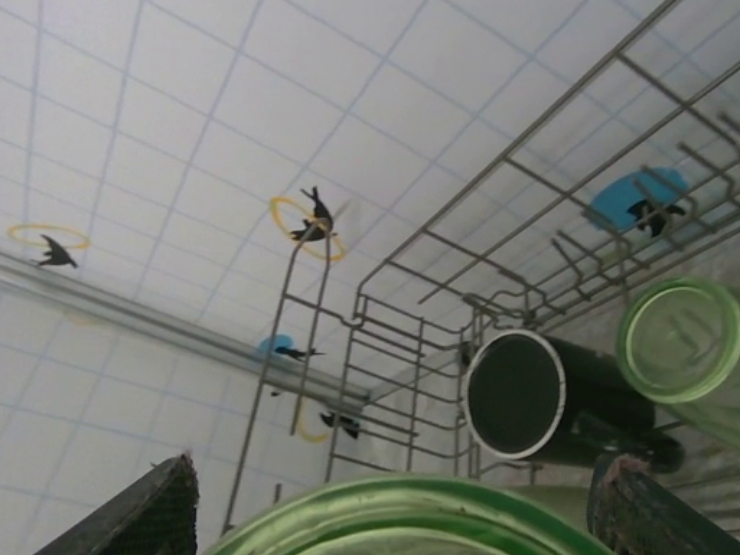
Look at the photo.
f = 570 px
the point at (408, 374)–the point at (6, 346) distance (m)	0.528
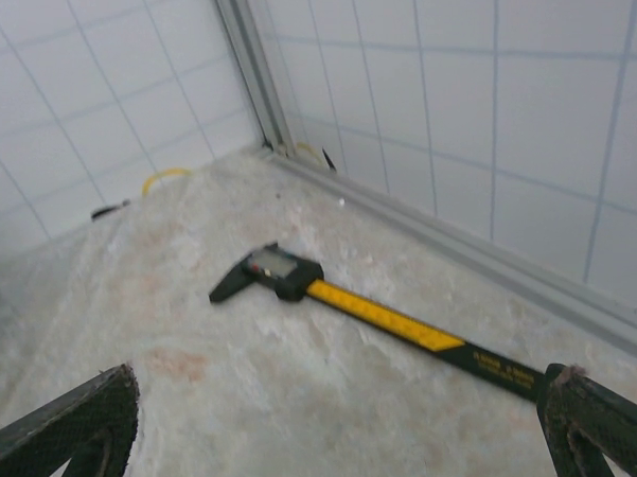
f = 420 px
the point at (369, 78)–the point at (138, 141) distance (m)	0.314
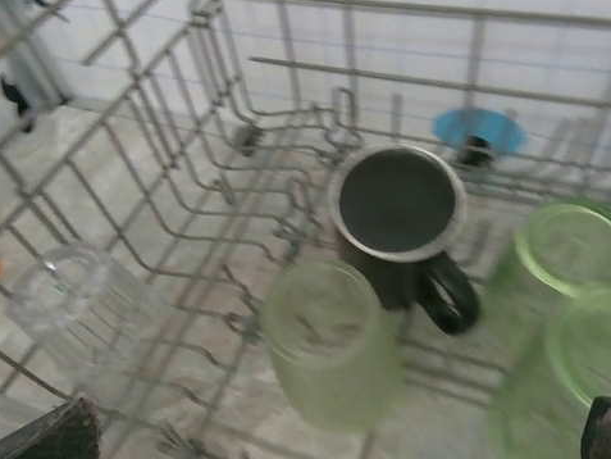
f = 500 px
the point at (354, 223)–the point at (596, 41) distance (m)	0.260
